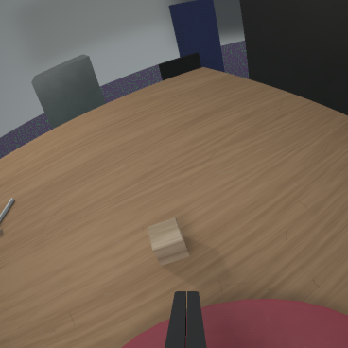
The distance from the fingertips to the hex key at [1, 218] is 32.9 centimeters.
